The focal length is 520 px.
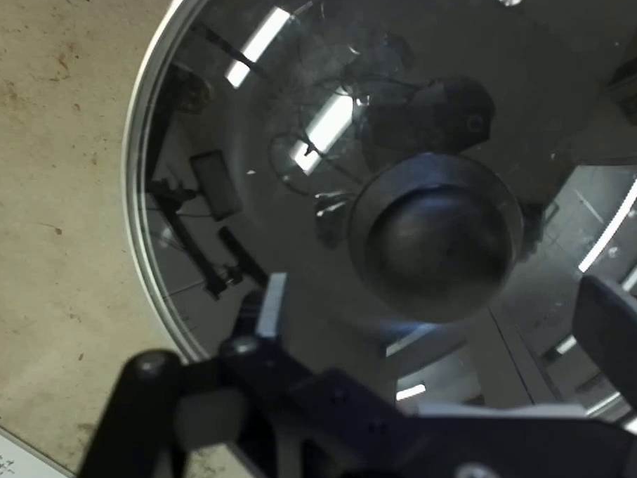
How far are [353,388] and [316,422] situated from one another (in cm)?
1.1

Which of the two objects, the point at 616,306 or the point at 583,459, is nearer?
the point at 583,459

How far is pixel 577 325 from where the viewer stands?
0.519 feet

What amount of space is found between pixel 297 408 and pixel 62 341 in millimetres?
1367

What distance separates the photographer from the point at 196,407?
0.109 meters

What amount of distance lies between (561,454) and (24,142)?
1271mm

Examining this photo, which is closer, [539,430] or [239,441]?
[539,430]

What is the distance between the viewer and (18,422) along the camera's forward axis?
1.371 m

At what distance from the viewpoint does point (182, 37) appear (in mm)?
204

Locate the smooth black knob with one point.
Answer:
[440,254]

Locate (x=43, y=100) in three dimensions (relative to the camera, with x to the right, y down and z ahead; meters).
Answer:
(-0.575, -0.292, 1.101)

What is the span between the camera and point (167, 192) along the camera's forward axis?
23.5cm

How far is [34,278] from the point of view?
123.9 centimetres

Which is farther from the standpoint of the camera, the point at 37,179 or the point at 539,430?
the point at 37,179

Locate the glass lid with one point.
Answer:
(560, 86)

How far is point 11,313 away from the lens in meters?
1.278

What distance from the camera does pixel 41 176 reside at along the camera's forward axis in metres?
1.156

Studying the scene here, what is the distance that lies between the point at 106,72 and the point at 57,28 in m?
0.125

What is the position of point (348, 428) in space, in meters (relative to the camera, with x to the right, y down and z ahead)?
(0.005, 0.031, 0.084)
